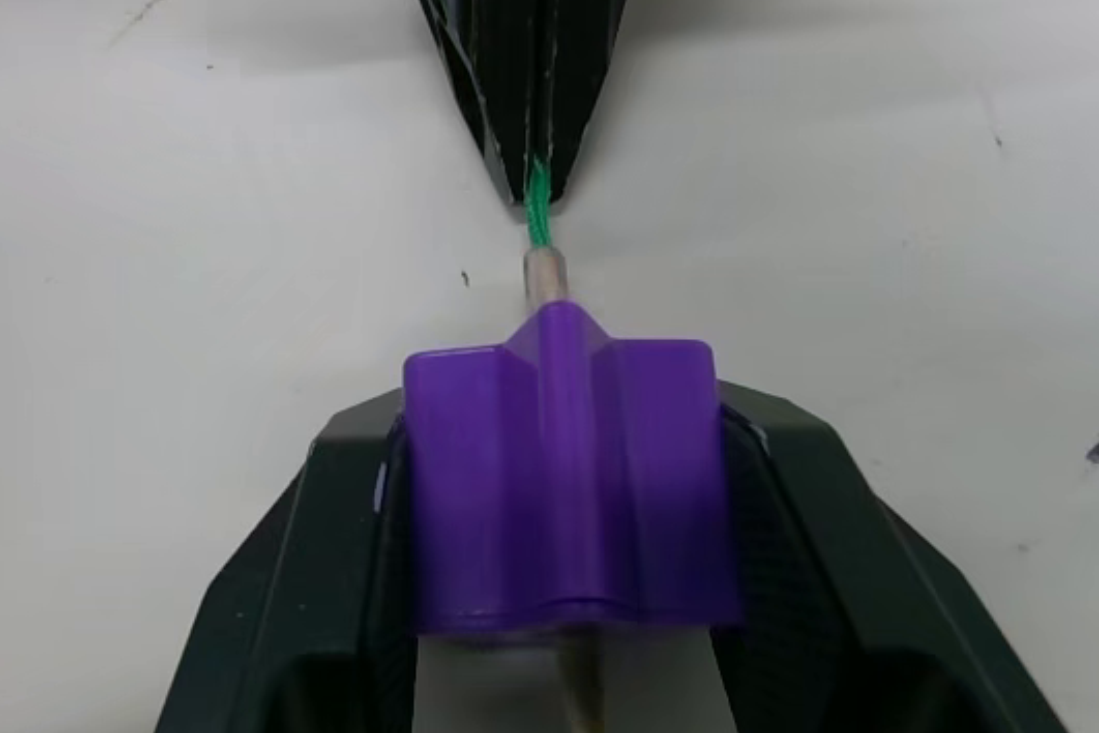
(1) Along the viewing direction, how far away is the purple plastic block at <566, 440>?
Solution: Looks like 8 cm.
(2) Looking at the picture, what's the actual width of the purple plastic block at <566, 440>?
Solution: About 3 cm across.
